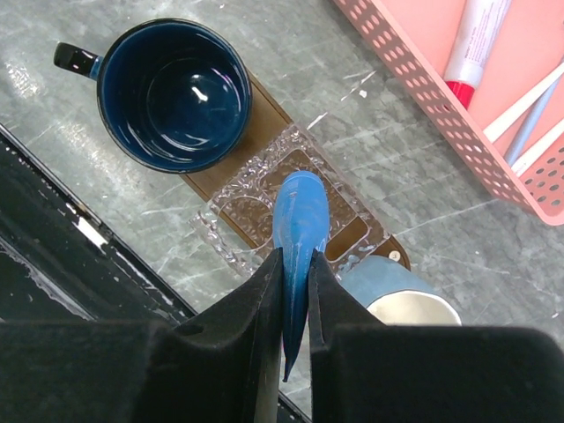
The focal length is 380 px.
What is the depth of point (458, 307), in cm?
40.9
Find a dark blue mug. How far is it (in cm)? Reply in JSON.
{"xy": [174, 92], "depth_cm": 29.8}
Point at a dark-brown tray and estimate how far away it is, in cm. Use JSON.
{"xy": [262, 123], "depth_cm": 31.7}
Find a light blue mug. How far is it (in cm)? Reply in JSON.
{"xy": [398, 295], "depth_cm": 24.2}
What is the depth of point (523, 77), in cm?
36.5
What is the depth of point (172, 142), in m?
0.302
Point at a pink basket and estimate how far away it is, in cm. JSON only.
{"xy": [425, 97], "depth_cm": 32.6}
